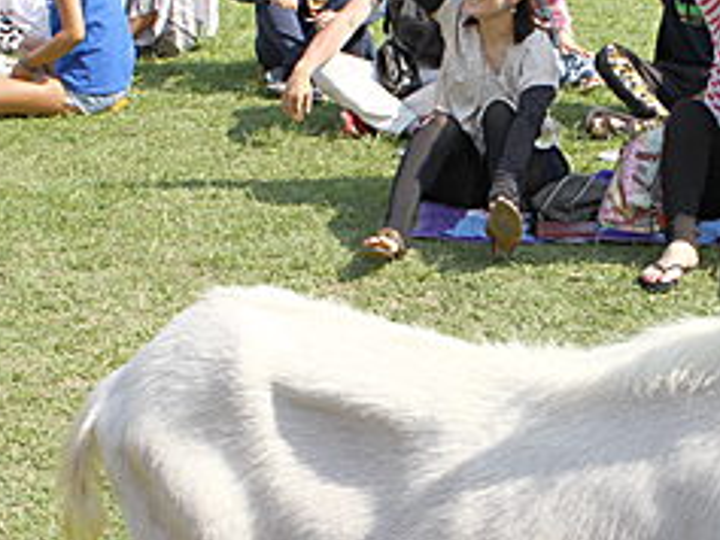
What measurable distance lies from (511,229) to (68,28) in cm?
404

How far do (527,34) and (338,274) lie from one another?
165 centimetres

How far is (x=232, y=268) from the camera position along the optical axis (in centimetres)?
631

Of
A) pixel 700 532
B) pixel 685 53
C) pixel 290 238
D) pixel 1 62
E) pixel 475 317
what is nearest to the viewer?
pixel 700 532

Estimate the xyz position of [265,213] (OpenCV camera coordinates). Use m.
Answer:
(-0.51, -0.32, 7.00)

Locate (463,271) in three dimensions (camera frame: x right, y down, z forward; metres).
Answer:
(0.52, 0.01, 6.13)

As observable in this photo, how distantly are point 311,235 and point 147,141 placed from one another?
2.21 meters

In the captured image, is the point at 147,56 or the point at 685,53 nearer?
the point at 685,53

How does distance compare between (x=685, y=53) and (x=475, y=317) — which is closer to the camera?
(x=475, y=317)

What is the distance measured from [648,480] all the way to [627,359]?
10.1 inches

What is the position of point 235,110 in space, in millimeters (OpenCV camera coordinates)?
(-875, -1153, 9016)

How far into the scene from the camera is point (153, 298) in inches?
236

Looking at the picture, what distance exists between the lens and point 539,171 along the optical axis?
6.61 meters

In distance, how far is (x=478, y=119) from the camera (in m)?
6.64

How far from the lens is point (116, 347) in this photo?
18.2ft

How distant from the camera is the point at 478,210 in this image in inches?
266

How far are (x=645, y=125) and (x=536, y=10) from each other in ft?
6.31

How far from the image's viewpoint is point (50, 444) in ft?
15.7

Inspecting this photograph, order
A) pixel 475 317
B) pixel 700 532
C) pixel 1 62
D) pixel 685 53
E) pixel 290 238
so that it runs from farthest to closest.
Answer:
pixel 1 62
pixel 685 53
pixel 290 238
pixel 475 317
pixel 700 532

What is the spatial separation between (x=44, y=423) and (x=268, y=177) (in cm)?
299

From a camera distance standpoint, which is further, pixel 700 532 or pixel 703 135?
pixel 703 135

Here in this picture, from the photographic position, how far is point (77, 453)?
286 centimetres

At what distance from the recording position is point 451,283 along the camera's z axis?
6.01 meters
